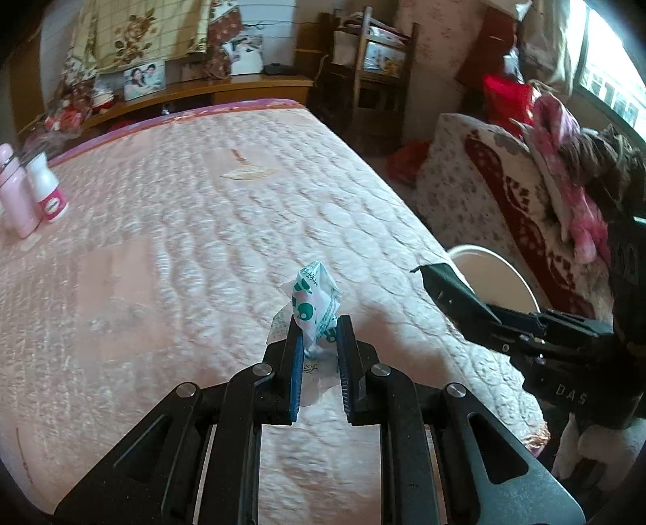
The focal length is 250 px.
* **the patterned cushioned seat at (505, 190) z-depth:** 21 in.
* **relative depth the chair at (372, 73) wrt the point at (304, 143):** 25 in.
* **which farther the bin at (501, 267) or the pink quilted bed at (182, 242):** The bin.
